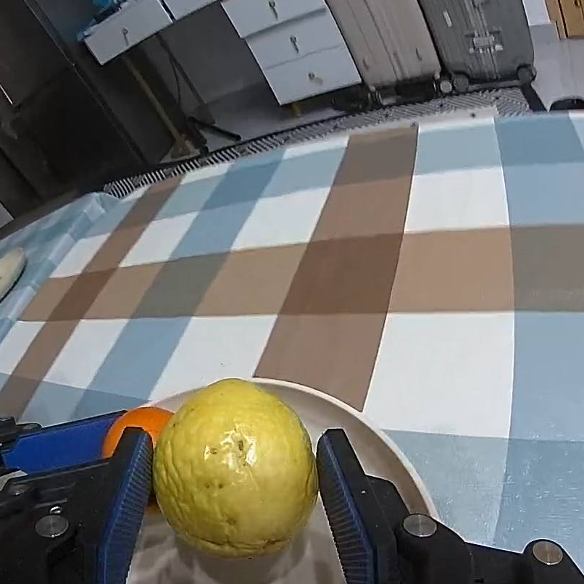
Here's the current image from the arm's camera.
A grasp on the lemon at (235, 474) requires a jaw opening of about 4.5 cm.
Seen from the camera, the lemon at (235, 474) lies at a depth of 10.4 cm.
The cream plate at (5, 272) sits 86.6 cm from the camera.
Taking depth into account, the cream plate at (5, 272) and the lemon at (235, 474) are 92.3 cm apart.
